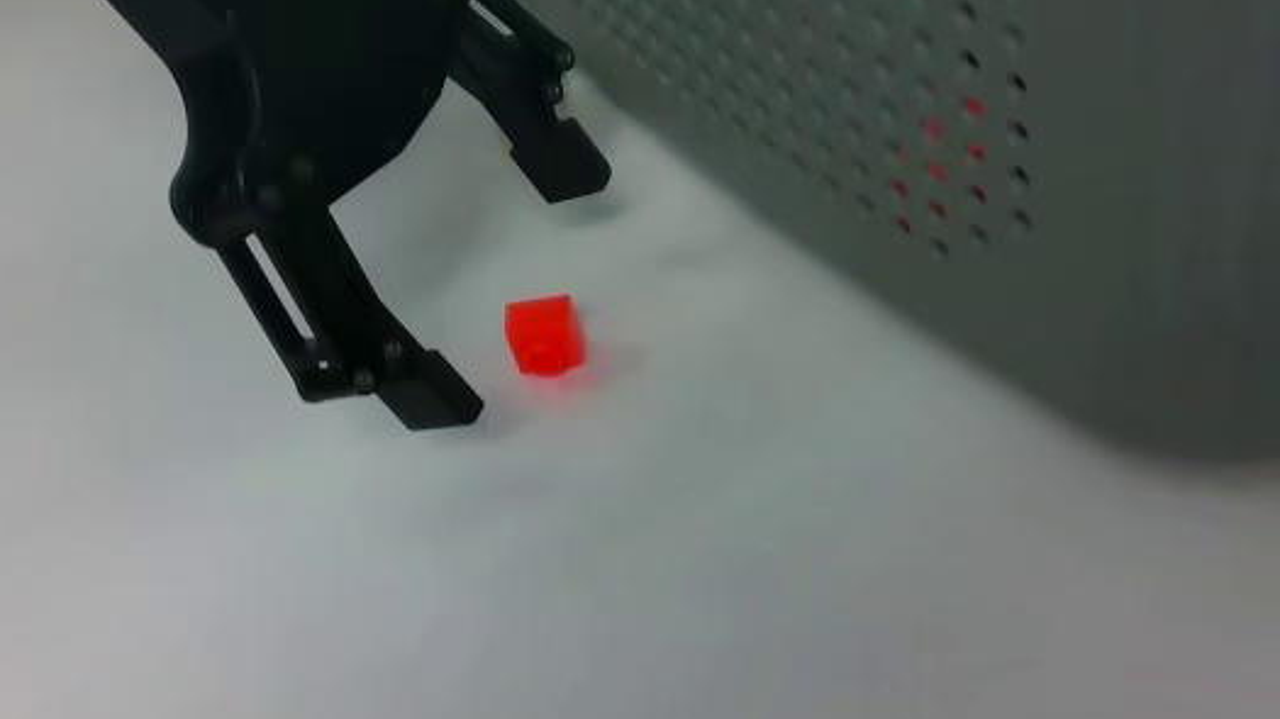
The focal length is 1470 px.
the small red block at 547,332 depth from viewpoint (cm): 34.3
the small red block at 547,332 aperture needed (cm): 1.9
